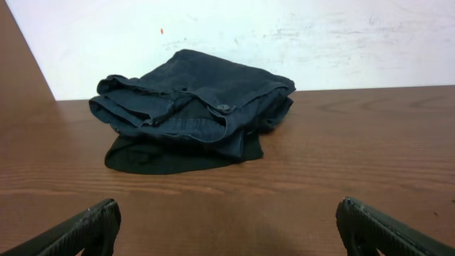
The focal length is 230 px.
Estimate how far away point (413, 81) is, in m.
0.584
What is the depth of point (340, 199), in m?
0.302
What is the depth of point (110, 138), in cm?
46.5
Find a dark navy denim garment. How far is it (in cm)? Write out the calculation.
Location: (240, 93)
Edge pixels: (100, 81), (283, 117)
Span in pixels = √((283 - 100)² + (117 - 81)²) = 187 px
Actual span ≈ 32.0 cm
Depth = focal length × actual span / span in pixels = 230 × 32.0 / 187 = 39.4 cm
